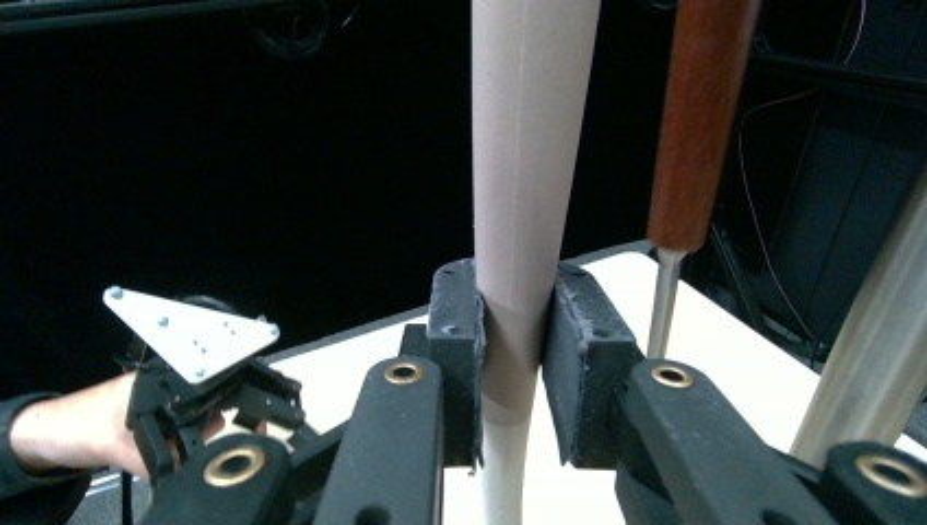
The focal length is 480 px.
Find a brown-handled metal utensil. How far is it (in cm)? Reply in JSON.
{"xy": [700, 121], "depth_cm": 12.6}
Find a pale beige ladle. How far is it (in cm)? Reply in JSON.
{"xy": [530, 165], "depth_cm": 7.1}
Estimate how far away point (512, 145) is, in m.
0.070
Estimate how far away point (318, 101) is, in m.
0.944
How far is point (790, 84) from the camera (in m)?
1.141
